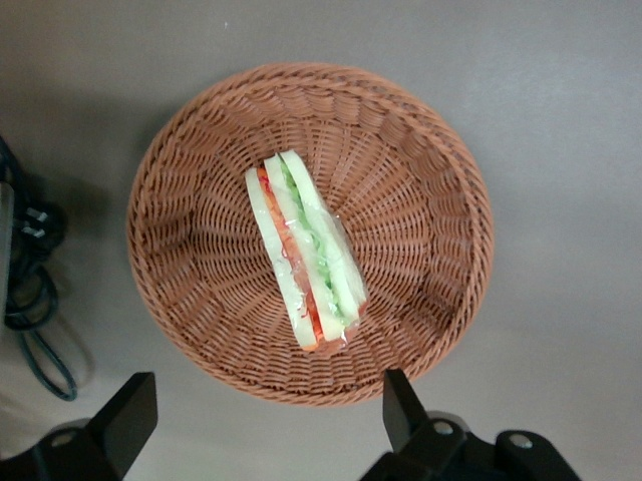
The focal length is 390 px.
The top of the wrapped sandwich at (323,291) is 0.131 m above the table.
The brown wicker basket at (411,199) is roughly 0.286 m across.
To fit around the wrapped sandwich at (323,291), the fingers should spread 0.056 m.
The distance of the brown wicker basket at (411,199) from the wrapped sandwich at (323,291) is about 0.127 m.
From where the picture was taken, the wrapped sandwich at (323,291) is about 0.255 m away.
